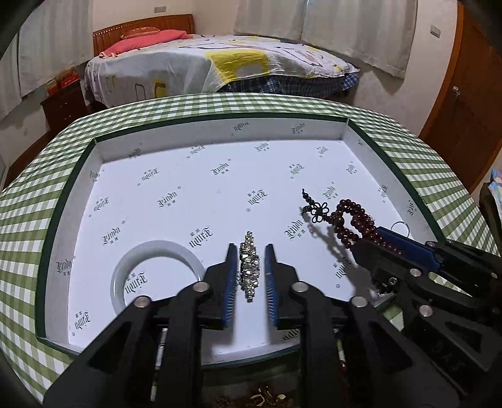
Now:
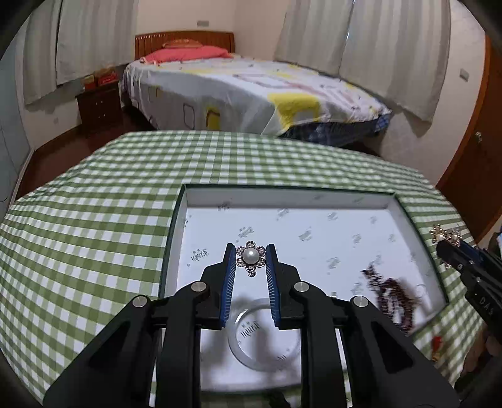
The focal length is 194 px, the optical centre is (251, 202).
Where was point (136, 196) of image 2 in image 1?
[67, 166]
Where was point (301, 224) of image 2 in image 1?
[219, 157]
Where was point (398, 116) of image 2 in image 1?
[368, 75]
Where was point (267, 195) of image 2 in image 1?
[177, 132]
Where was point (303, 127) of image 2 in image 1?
[252, 83]
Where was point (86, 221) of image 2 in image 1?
[29, 199]
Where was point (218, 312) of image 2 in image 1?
on the gripper
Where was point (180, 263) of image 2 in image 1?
[84, 215]
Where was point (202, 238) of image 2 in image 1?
[108, 187]
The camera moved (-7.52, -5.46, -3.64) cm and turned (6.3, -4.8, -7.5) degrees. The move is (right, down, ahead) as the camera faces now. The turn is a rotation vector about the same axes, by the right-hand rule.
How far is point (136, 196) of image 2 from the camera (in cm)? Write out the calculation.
Same point in image 1: (67, 166)
Lens distortion: too large to triangulate
Estimated depth ≈ 24.1 cm
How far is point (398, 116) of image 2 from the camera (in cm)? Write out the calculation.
Same point in image 1: (368, 75)
Lens distortion: too large to triangulate
Estimated depth ≈ 114.6 cm
